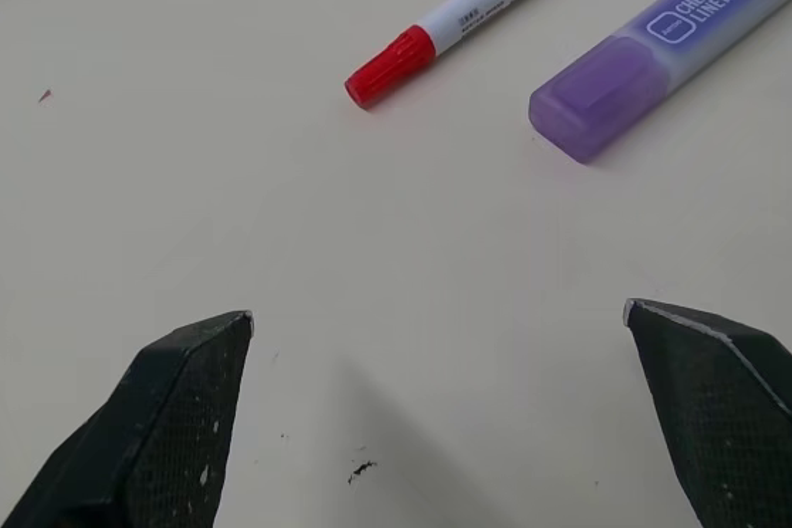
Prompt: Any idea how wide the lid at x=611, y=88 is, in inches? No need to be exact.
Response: 1 in

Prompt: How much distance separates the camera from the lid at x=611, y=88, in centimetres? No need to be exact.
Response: 15 cm

